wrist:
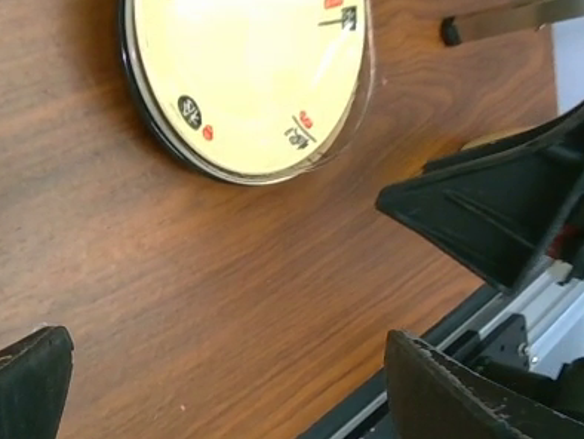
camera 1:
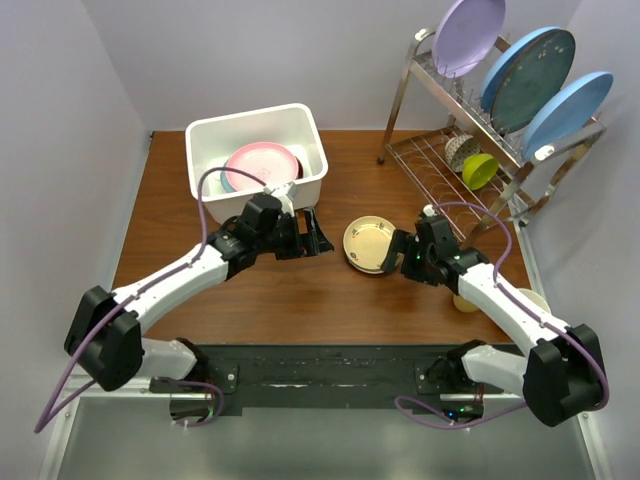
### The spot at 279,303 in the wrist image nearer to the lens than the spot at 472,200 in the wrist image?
No

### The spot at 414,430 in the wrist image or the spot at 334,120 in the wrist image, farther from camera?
The spot at 334,120 in the wrist image

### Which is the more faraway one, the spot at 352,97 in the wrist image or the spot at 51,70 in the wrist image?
The spot at 352,97 in the wrist image

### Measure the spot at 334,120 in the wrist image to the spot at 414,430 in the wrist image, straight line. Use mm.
238 mm

